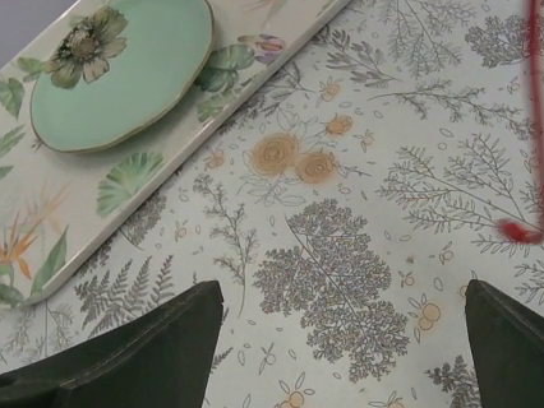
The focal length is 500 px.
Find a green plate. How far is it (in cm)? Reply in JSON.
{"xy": [132, 58], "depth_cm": 47.9}
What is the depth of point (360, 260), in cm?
32.8
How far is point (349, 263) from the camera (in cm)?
32.9
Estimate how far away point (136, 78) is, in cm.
46.3
